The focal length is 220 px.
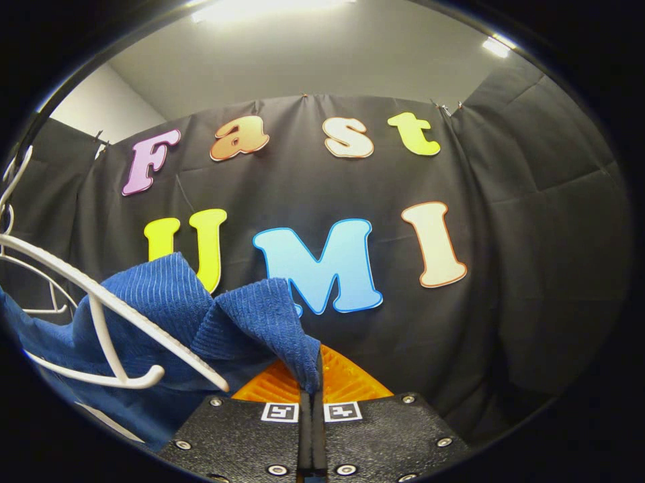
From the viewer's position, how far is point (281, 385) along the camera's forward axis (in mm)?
85

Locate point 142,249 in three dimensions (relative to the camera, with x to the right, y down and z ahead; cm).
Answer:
(-61.0, 2.8, 54.4)

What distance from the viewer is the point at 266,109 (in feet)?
2.39

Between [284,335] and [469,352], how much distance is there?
0.79 m

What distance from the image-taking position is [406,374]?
1.689 ft

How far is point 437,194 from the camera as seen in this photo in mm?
663

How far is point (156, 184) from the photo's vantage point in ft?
1.99

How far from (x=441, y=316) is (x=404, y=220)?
36.6 cm

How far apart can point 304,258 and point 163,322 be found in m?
0.49

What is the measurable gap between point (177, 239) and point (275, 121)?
2.013 ft

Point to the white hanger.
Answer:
(101, 320)

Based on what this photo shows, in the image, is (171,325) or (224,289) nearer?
(171,325)

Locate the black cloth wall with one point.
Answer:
(518, 268)

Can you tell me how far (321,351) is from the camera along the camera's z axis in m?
0.12

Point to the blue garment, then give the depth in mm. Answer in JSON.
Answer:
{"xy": [168, 315], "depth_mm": 104}

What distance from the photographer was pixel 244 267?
22.71 inches

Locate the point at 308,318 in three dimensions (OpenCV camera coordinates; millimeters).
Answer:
(-38, 241, 553)

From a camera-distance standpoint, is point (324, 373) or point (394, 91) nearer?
point (324, 373)

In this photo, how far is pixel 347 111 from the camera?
75.2cm

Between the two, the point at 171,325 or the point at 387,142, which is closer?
the point at 171,325
